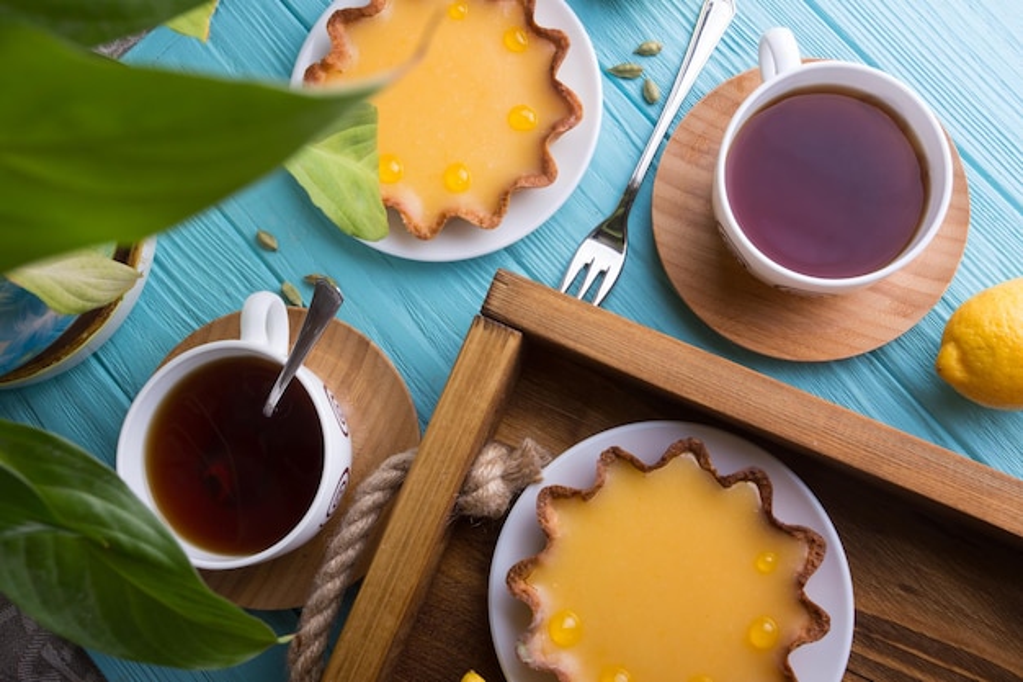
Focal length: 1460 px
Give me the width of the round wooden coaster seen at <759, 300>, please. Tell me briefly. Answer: Around 120 mm across.
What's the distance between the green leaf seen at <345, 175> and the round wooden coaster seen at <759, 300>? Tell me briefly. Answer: About 198 mm, straight-line.
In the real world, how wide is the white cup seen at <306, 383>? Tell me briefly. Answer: About 87 mm.
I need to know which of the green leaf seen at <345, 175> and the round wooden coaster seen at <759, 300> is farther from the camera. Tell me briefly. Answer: The round wooden coaster is deeper.
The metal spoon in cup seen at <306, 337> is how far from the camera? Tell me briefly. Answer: The depth is 568 mm.
